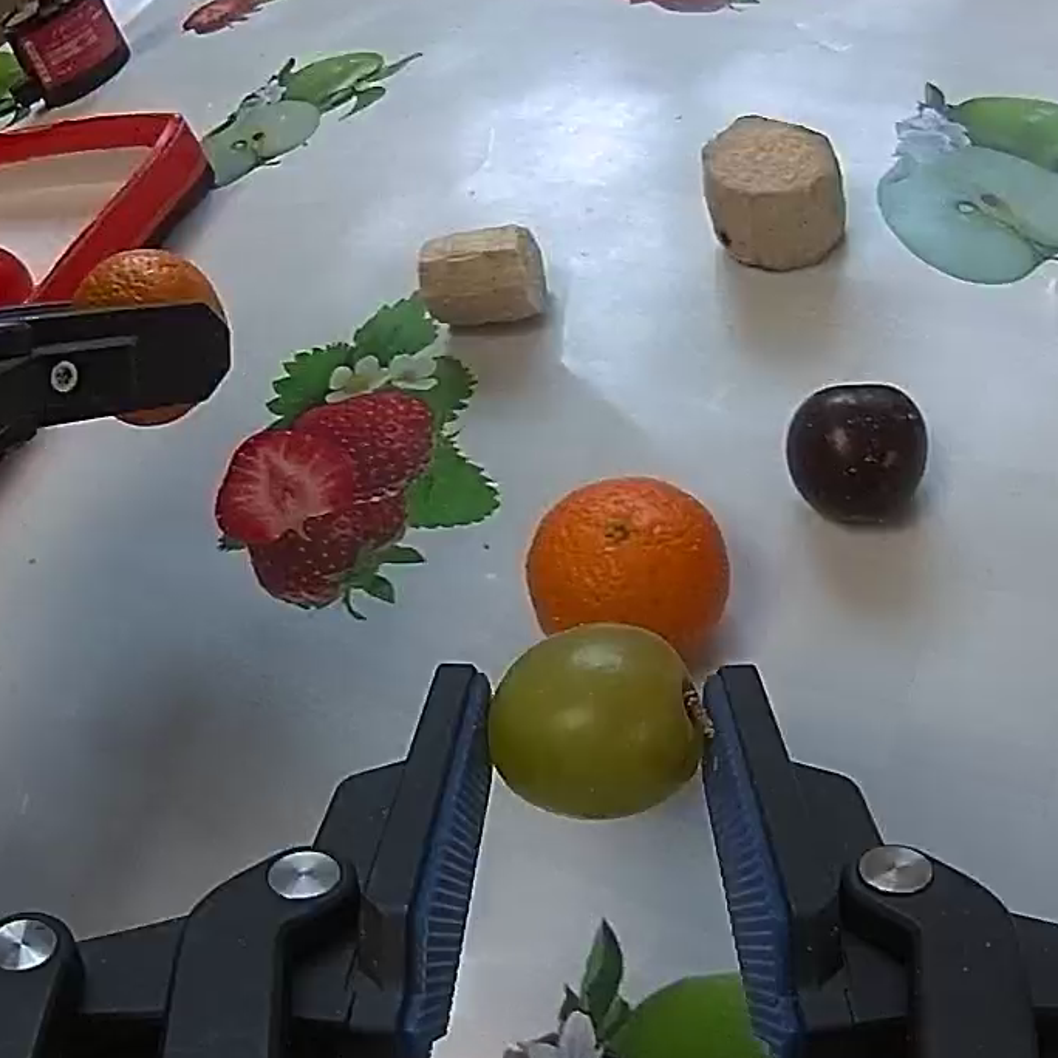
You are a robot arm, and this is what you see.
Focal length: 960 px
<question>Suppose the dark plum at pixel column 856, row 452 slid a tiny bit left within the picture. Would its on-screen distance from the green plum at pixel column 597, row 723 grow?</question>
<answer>No</answer>
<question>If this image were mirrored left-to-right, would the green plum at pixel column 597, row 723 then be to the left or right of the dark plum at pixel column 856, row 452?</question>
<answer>Right</answer>
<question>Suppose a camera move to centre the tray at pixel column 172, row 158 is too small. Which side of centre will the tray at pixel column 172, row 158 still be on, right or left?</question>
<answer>Left</answer>
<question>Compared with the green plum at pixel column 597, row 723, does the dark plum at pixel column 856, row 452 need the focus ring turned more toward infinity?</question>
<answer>Yes</answer>
